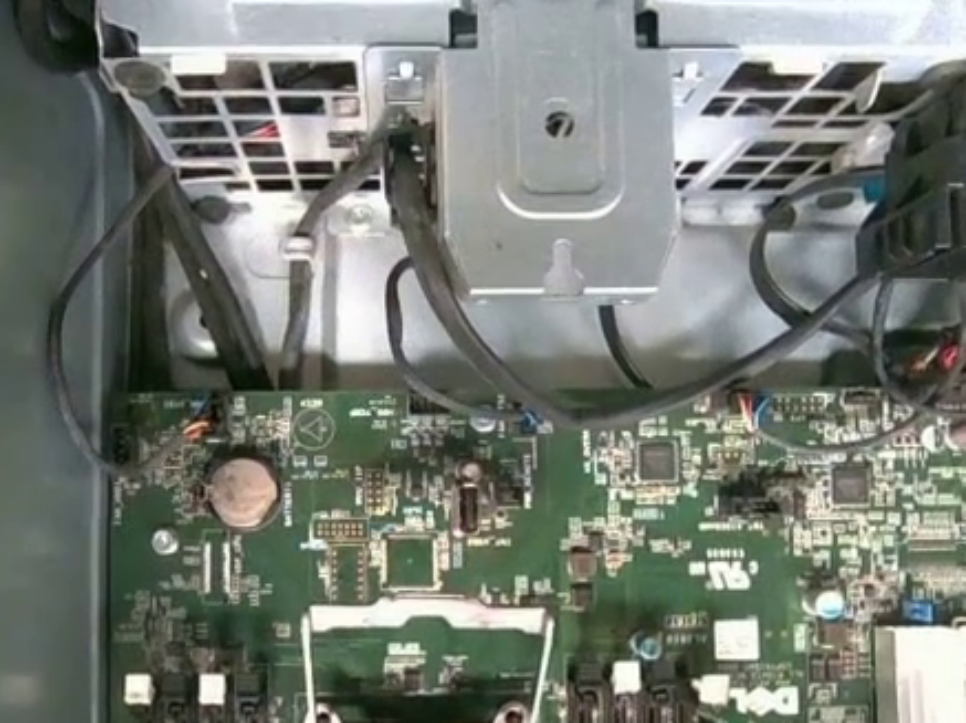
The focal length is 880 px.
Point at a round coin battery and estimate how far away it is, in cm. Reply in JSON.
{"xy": [242, 496], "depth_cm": 25.4}
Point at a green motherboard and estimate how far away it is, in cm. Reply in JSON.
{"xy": [418, 514], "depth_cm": 26.0}
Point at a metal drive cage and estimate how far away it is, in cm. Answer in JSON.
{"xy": [553, 93], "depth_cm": 18.3}
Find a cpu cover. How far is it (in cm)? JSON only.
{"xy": [427, 617], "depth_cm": 25.8}
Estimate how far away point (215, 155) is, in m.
0.24
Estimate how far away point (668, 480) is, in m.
0.26
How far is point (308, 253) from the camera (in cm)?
27.5
